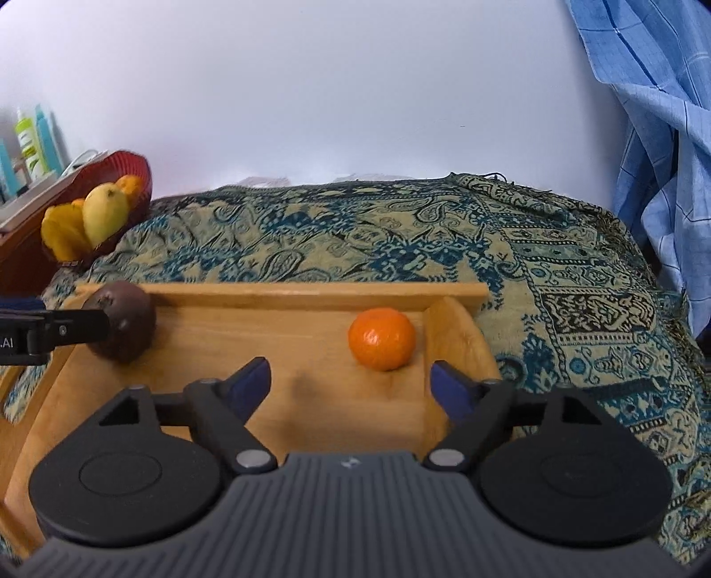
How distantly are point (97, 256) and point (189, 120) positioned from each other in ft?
0.987

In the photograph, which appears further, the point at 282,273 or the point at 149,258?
the point at 149,258

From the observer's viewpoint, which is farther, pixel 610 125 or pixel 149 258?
pixel 610 125

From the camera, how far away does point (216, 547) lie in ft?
0.107

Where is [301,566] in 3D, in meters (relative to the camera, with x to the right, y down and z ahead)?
(-0.007, 0.038, 0.032)

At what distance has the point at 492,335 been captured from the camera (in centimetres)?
20.7

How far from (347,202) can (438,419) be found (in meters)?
0.300

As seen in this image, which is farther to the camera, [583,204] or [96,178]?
[96,178]

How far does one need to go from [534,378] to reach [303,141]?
0.480m

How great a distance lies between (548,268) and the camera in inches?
10.25

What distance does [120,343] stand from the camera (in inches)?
7.39

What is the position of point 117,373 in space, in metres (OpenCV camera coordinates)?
(-0.178, 0.068, 0.197)

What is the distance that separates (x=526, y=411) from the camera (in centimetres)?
8.0

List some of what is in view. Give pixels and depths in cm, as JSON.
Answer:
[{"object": "orange", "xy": [382, 338], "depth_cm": 17.2}, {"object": "bowl", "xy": [141, 164], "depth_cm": 41.1}]

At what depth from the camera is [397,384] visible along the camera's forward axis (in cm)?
17.8

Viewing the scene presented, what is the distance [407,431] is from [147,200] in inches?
17.99

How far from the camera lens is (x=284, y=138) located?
1.654 ft

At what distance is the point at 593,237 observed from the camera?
0.954ft
